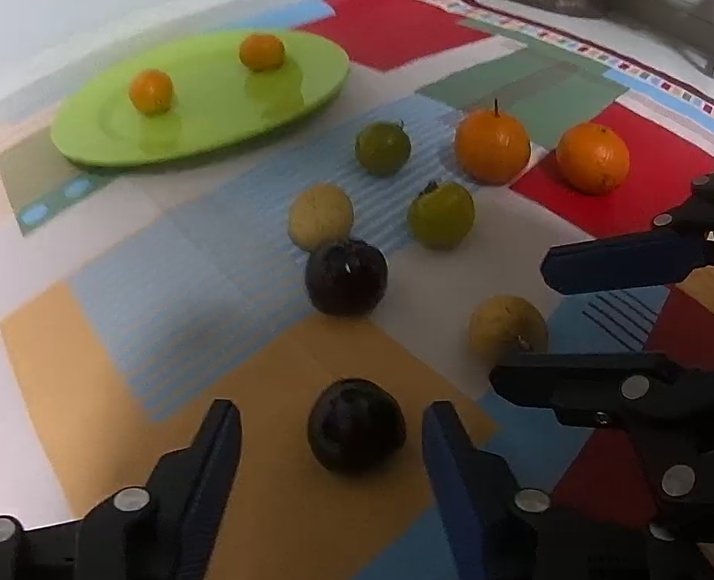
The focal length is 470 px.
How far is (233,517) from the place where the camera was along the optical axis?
125mm

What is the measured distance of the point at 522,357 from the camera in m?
0.122

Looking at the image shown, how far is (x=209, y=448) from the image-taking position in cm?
9.0

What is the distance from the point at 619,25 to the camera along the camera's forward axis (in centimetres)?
51.9

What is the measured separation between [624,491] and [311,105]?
245 millimetres

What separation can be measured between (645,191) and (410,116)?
15.4 cm

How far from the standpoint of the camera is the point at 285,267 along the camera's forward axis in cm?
19.3

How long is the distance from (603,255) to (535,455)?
0.069 metres

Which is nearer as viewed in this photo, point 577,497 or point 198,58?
point 577,497

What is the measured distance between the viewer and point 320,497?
13.0 centimetres

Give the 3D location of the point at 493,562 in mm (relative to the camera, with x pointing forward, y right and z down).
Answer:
(66, 23, 45)

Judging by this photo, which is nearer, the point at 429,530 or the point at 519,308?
the point at 429,530

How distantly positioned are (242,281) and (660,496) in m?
0.165

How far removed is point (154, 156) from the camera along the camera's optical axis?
0.229m

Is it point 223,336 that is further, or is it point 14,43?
point 14,43

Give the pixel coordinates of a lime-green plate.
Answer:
(307, 96)

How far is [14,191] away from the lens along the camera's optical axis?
0.247m

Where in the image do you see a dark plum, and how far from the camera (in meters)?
(356, 426), 0.124 meters

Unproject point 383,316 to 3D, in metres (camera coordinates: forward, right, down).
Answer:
(0.176, 0.010, 0.010)
